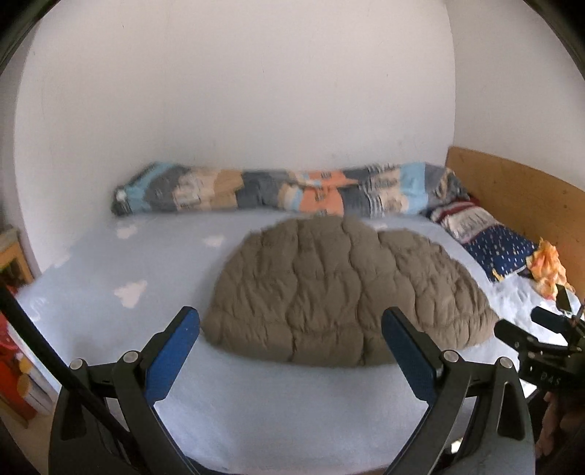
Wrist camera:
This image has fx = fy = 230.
The camera is separated from the jacket near x=340, y=296 by 31 centimetres.
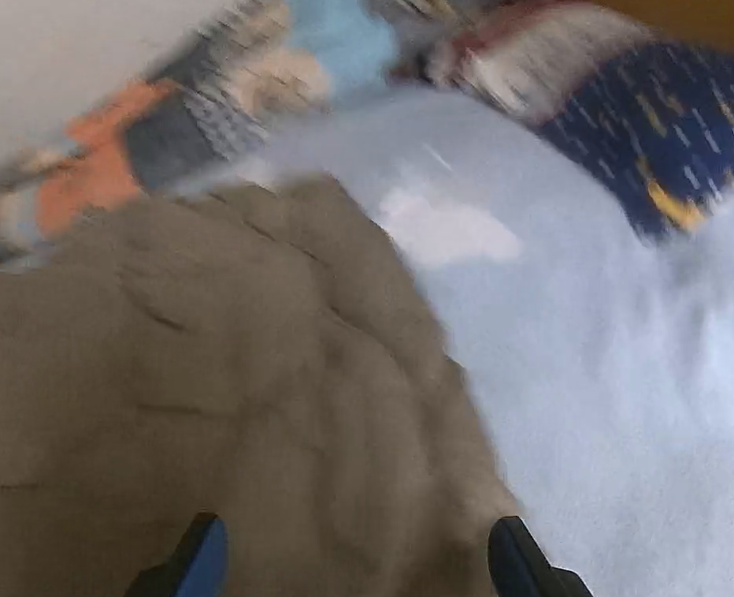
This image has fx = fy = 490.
The camera is separated from the point at x=97, y=93 by 94 centimetres.
